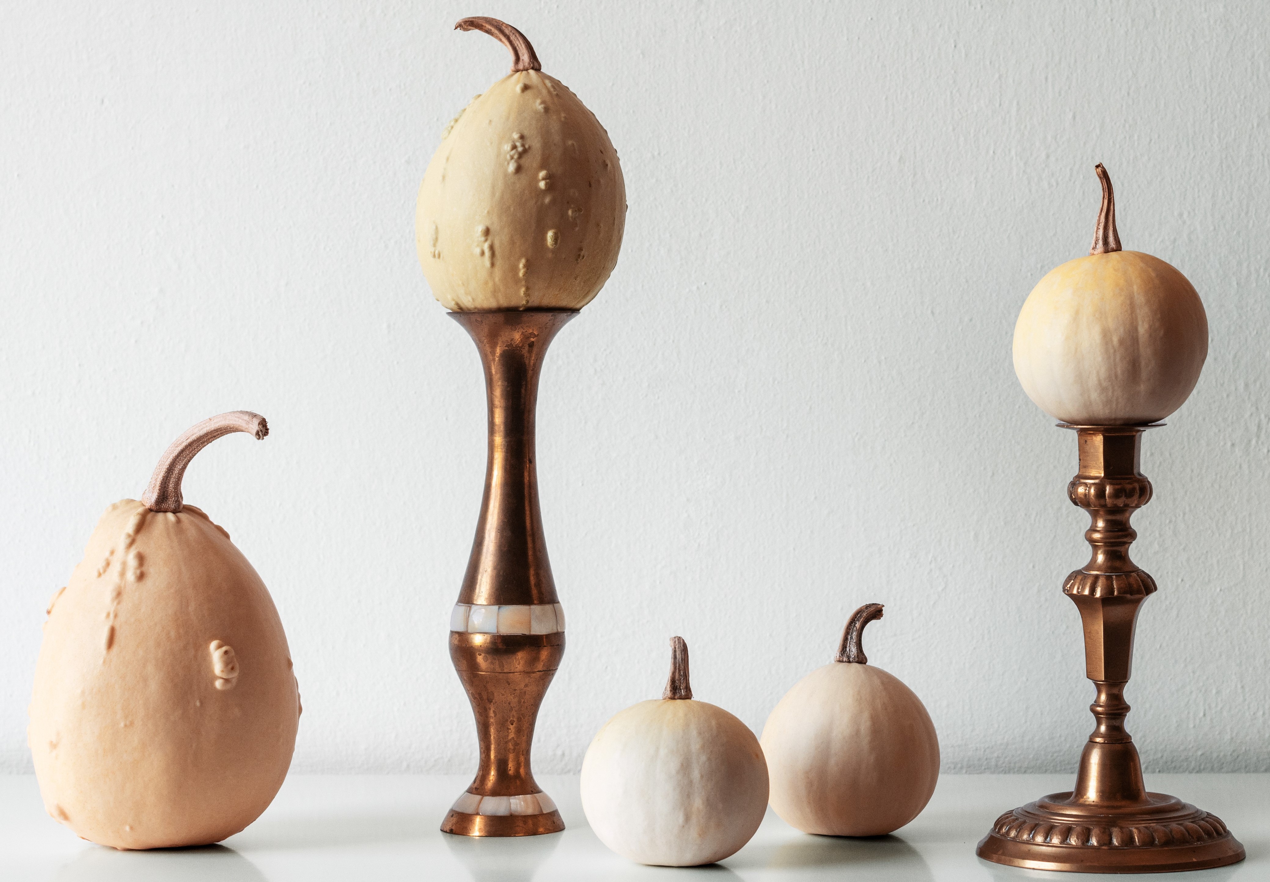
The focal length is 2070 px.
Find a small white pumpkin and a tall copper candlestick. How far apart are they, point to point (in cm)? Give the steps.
Small white pumpkin: pixel (519, 195), depth ≈ 96.1 cm
Tall copper candlestick: pixel (509, 589), depth ≈ 98.2 cm
Gap across the image ≈ 18.4 cm
Depth gap = 98.2 − 96.1 = 2.1 cm
Total distance = √(gap across the image² + depth gap²) = √(18.4² + 2.1²) = 18.5 cm
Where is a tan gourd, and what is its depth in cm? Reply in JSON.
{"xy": [161, 674], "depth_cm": 92.5}
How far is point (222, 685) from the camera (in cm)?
93.1
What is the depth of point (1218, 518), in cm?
114.9
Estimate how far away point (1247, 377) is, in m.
1.146
